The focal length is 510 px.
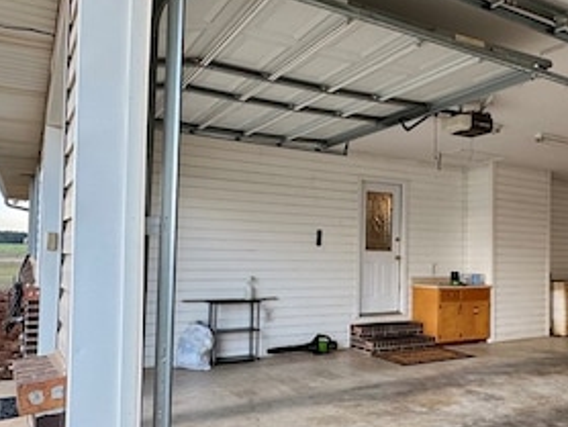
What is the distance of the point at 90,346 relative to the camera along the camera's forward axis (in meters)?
1.45

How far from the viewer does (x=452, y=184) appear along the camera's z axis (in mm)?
8036

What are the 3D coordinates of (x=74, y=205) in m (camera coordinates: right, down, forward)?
(-0.53, -0.02, 1.48)

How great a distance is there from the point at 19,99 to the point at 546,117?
4.82 m

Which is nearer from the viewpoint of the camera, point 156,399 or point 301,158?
point 156,399

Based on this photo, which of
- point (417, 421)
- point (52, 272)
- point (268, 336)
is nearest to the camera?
point (417, 421)

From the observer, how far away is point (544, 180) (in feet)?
26.6

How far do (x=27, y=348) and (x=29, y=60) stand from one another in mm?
3441

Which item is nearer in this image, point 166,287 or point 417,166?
point 166,287

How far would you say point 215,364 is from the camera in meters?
6.27

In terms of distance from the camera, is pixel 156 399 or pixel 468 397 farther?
pixel 468 397

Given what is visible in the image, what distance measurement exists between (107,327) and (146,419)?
10.8 ft

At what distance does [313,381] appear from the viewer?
536 centimetres

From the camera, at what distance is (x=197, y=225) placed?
6513mm

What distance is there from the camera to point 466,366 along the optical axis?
5826mm

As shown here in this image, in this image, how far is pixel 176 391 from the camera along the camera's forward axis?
16.6ft

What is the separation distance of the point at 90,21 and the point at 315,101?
292cm

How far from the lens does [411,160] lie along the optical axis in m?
7.63

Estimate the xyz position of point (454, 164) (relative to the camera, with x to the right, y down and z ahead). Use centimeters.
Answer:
(278, -77, 787)

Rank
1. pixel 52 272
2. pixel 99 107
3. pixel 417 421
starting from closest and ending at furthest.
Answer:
pixel 99 107 → pixel 417 421 → pixel 52 272

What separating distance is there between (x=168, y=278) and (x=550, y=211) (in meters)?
8.68

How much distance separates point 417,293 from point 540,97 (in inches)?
154

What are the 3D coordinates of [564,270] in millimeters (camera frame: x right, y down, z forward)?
(5564, 1133, 9223)
